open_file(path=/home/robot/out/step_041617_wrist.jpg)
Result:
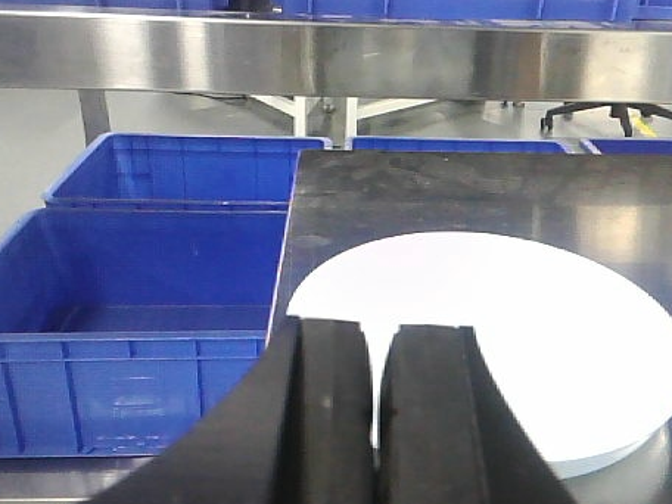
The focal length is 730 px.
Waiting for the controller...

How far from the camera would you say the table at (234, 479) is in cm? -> Roughly 7 cm
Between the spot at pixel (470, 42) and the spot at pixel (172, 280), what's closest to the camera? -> The spot at pixel (470, 42)
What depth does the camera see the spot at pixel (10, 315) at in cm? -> Roughly 98 cm
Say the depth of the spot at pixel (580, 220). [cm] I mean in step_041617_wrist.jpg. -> Roughly 50 cm
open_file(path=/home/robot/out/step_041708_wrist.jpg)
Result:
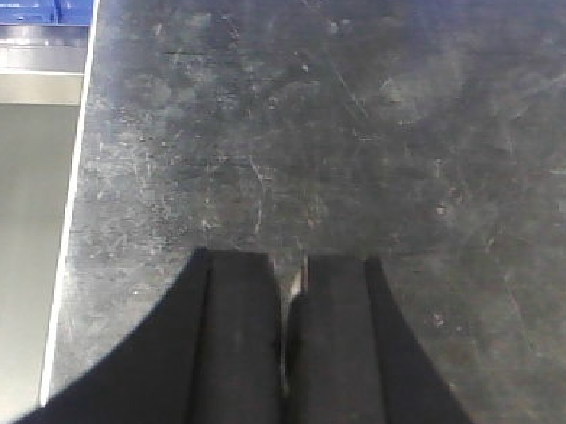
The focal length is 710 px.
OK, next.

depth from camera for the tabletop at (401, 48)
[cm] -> Roughly 29 cm
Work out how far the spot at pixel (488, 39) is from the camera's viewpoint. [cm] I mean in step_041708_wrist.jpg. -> Roughly 30 cm
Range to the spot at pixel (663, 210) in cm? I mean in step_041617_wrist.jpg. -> Roughly 52 cm
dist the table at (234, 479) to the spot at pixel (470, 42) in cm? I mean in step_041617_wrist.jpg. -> Roughly 52 cm
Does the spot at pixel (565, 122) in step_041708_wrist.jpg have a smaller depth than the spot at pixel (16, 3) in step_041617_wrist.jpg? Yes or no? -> Yes
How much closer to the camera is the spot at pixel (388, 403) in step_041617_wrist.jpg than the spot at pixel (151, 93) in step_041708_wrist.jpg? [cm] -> 18 cm
